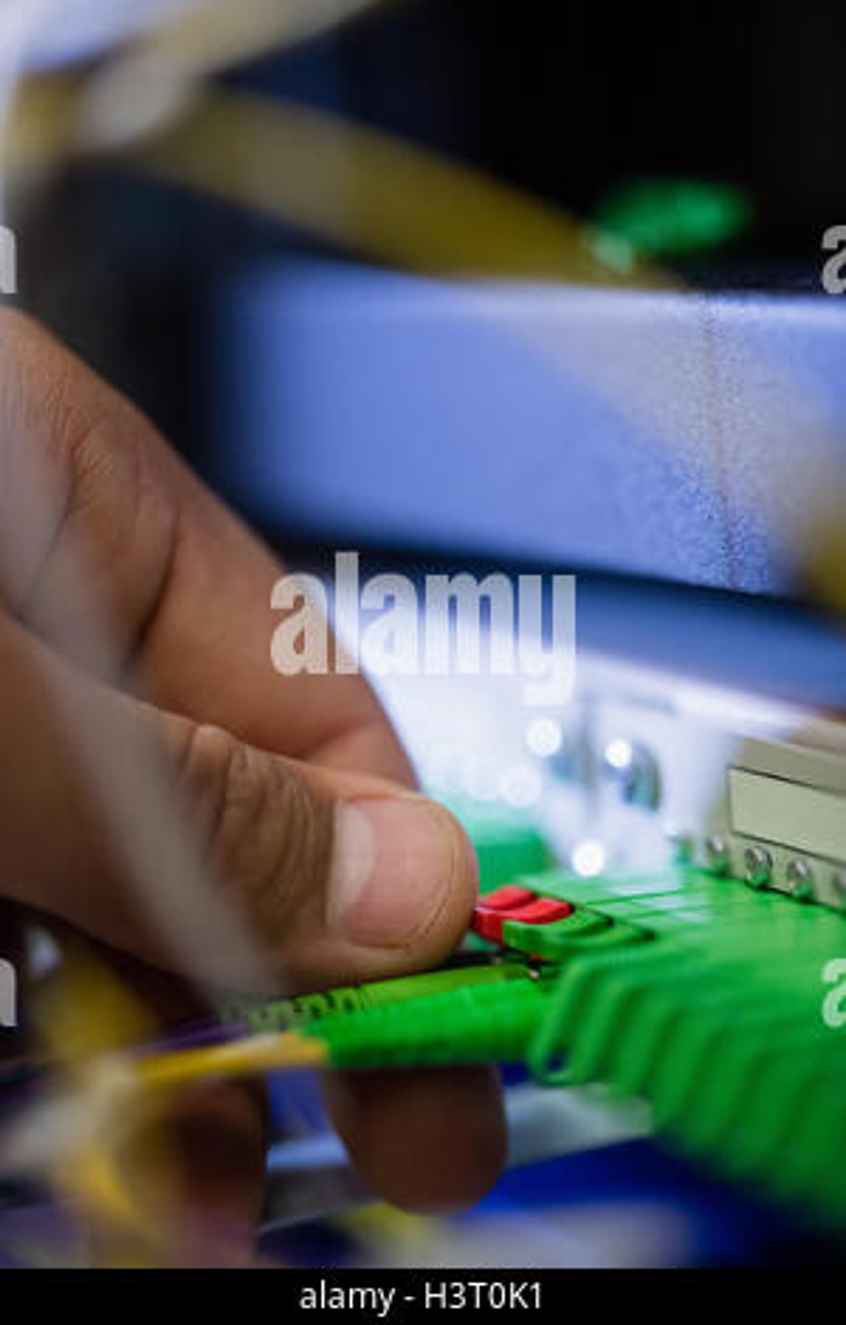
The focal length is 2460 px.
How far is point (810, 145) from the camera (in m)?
0.413
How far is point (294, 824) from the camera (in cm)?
28.5
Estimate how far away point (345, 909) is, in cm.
28.6
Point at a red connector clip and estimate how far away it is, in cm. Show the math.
Position in the image: (514, 909)
Opposite edges: (472, 920), (568, 903)
Span in pixels = √((568 − 472)² + (920 − 903)²) = 97 px
Real span ≈ 1.1 cm
Distance = focal length × real span ÷ span in pixels = 2460 × 1.1 ÷ 97 = 27.9 cm
